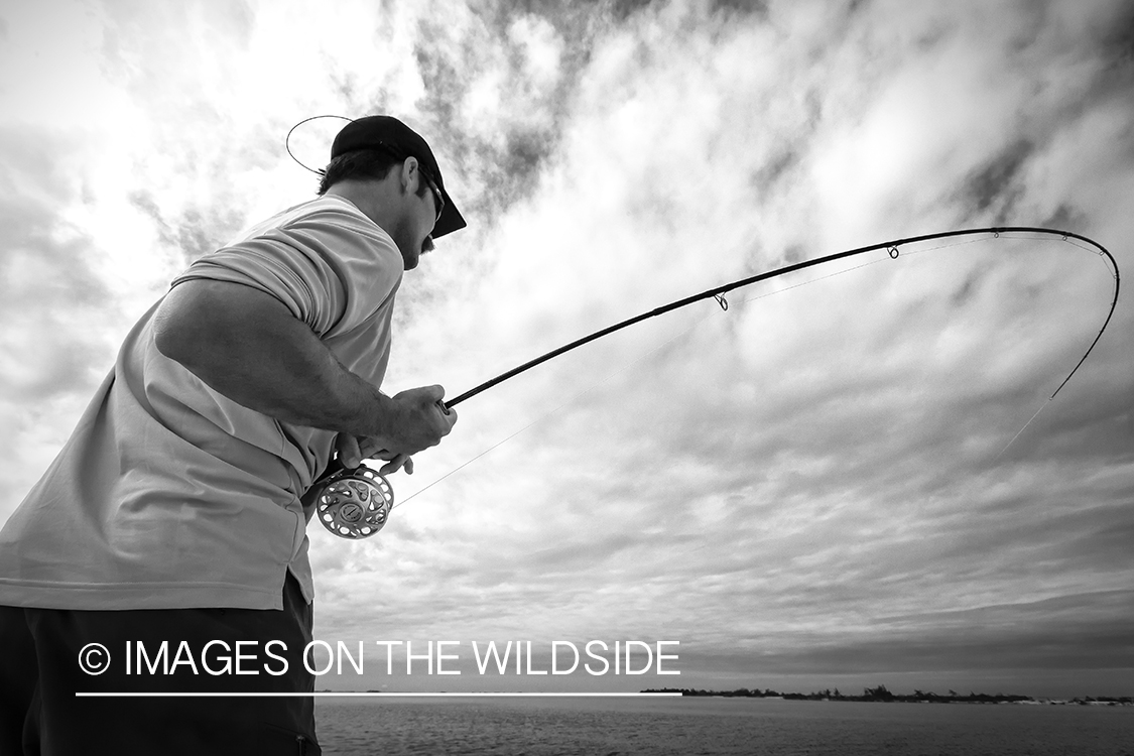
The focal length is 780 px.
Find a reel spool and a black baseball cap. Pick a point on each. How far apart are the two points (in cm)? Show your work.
Reel spool: pixel (355, 503), depth ≈ 119.8 cm
Black baseball cap: pixel (402, 148), depth ≈ 120.8 cm
Difference in the image plane ≈ 55.4 cm
Depth difference = 120.8 − 119.8 = 1.0 cm
Total distance = √(difference in the image plane² + depth difference²) = √(55.4² + 1.0²) = 55.4 cm
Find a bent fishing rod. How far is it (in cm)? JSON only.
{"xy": [374, 492], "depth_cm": 119.0}
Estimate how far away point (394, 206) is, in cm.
118.4
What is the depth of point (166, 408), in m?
0.845
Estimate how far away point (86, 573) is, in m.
0.771
